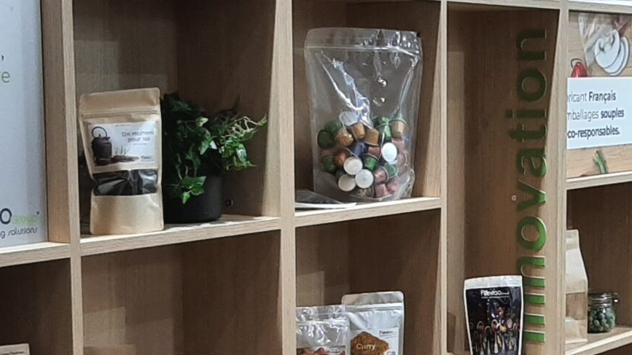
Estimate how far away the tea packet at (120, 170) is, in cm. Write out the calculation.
Endpoints: (117, 91), (126, 235)
Actual span ~ 23.3 cm
Span in pixels = sqrt((126 - 117)**2 + (235 - 91)**2) = 144 px
Focal length ~ 1400 px
Depth = focal length * actual span / span in pixels = 1400 * 23.3 / 144 = 226.5 cm
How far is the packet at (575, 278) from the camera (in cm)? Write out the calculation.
Endpoints: (576, 230), (576, 339)
Actual span ~ 27.0 cm
Span in pixels = 339 - 230 = 109 px
Depth = focal length * actual span / span in pixels = 1400 * 27.0 / 109 = 346.8 cm
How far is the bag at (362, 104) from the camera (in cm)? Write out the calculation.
Endpoints: (360, 28), (360, 201)
Actual span ~ 34.3 cm
Span in pixels = 201 - 28 = 173 px
Depth = focal length * actual span / span in pixels = 1400 * 34.3 / 173 = 277.6 cm
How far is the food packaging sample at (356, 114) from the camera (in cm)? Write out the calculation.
Endpoints: (363, 28), (363, 201)
Actual span ~ 34.2 cm
Span in pixels = 201 - 28 = 173 px
Depth = focal length * actual span / span in pixels = 1400 * 34.2 / 173 = 276.8 cm
